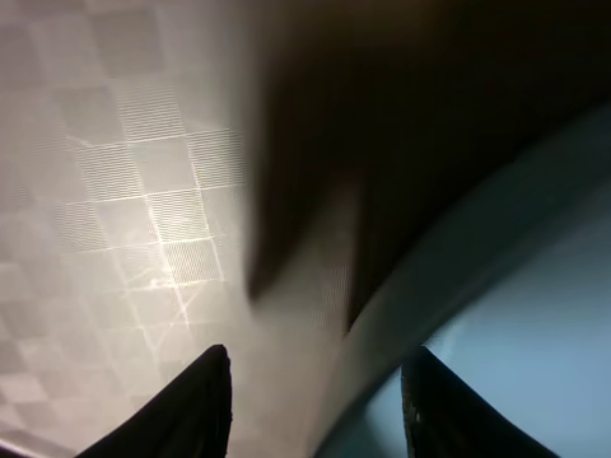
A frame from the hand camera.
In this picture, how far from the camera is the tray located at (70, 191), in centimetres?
9.3
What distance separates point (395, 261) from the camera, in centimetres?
10.3
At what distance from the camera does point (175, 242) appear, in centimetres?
9.9
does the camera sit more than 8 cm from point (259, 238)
Yes
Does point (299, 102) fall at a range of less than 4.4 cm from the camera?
No
